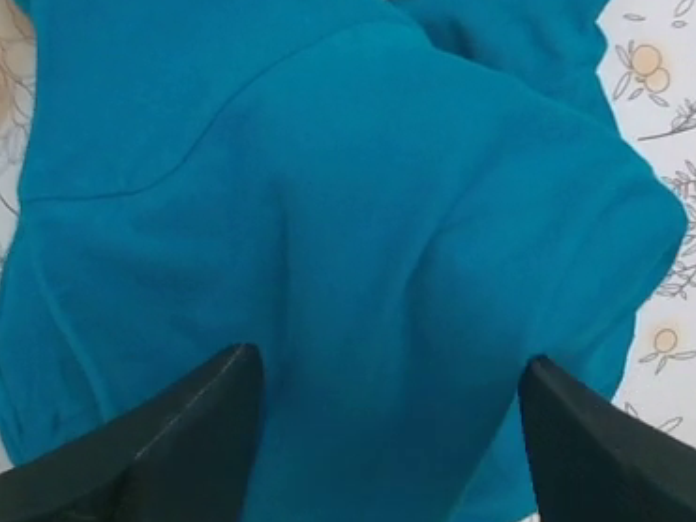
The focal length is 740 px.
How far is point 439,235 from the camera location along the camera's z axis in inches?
5.57

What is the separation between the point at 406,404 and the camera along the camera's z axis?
5.81 inches

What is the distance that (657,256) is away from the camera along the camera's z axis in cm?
16.2

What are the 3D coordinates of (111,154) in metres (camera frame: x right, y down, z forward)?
(-0.053, -0.024, 0.168)

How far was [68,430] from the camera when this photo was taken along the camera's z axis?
0.179m

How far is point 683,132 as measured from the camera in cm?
23.7

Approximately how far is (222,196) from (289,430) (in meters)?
0.051

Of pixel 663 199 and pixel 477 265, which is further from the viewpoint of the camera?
pixel 663 199

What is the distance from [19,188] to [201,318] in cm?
5.0

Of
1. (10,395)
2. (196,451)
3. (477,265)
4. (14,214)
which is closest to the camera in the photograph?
(196,451)

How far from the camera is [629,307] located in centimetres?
16.4

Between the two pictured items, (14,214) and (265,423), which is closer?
(265,423)

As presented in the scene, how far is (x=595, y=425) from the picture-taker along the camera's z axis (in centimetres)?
9.8

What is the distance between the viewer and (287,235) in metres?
0.147

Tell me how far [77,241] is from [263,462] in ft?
0.206

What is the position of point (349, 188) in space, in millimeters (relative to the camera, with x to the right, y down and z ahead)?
(1, -14, 142)

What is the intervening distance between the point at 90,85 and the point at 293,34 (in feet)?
0.165

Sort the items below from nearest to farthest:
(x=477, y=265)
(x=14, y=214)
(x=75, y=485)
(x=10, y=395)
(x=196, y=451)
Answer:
(x=75, y=485) < (x=196, y=451) < (x=477, y=265) < (x=10, y=395) < (x=14, y=214)

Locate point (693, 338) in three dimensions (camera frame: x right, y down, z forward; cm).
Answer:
(11.9, 2.7, 24.5)

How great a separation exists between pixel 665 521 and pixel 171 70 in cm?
13.8

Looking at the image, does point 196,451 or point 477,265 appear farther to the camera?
point 477,265

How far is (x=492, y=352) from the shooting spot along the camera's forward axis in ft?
0.451

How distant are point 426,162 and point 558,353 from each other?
0.150 feet
